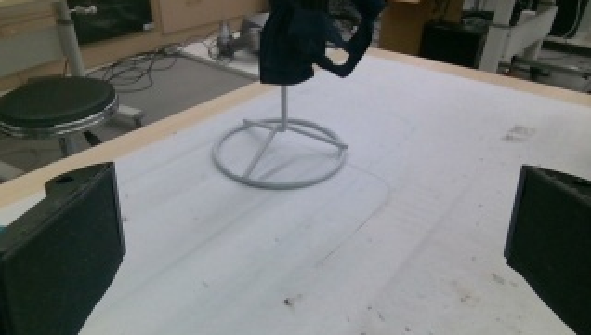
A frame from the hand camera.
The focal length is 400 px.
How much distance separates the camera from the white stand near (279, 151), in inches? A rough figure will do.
The white stand near (279, 151) sits 16 in from the camera.
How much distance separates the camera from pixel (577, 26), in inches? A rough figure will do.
Pixel (577, 26) sits 116 in from the camera.
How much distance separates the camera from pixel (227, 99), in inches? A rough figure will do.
Pixel (227, 99) sits 23 in from the camera.
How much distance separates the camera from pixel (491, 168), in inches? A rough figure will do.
Pixel (491, 168) sits 16 in from the camera.
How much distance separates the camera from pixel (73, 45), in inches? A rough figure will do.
Pixel (73, 45) sits 68 in from the camera.
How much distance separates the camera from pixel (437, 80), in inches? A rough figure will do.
Pixel (437, 80) sits 24 in from the camera.
